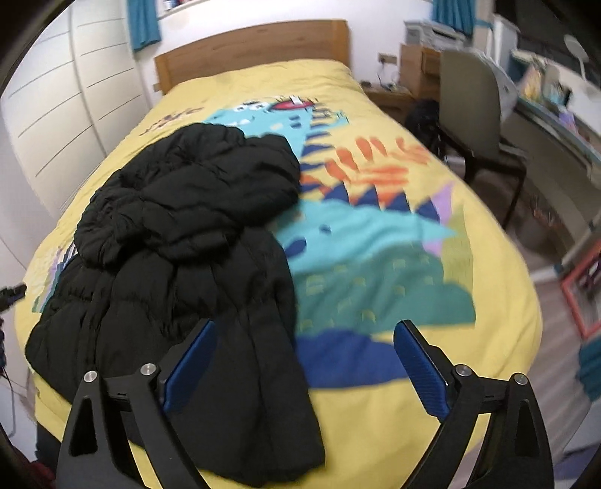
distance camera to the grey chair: 61.2 cm
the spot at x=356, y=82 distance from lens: 117.7 cm
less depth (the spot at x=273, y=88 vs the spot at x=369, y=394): The spot at x=369, y=394
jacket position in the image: x=187, y=233
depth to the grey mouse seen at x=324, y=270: No grey mouse in view
